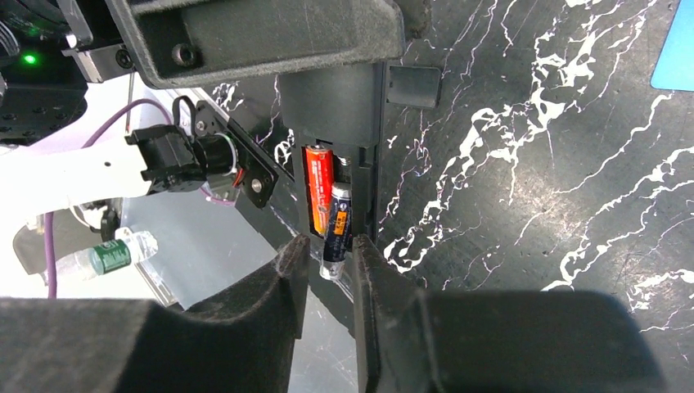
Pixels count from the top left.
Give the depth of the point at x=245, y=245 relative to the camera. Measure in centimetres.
approximately 59.3 cm
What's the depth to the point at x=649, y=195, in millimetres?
approximately 266 mm
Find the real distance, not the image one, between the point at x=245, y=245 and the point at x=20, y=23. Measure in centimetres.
approximately 45.5 cm
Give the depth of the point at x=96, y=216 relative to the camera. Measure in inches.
approximately 35.3 in
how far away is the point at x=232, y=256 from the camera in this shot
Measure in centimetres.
approximately 62.6 cm
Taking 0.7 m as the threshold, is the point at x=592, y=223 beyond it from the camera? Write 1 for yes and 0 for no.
0
